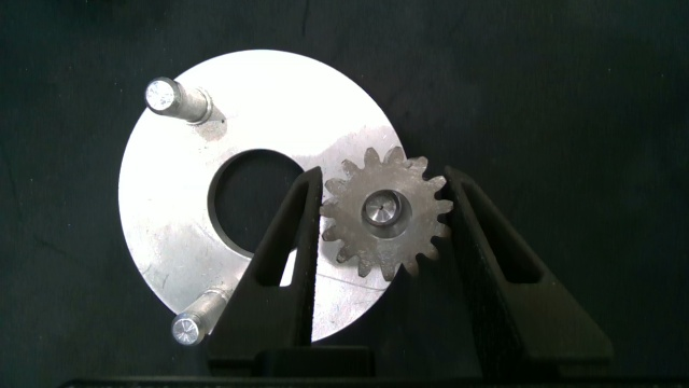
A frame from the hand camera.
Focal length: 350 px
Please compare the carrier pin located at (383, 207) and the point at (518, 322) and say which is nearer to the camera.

point at (518, 322)

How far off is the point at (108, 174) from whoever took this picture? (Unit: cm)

17.1

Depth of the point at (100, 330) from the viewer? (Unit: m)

0.179

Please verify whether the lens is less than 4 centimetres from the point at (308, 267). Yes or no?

no

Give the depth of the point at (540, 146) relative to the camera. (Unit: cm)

15.6

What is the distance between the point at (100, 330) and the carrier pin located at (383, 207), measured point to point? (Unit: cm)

16.7

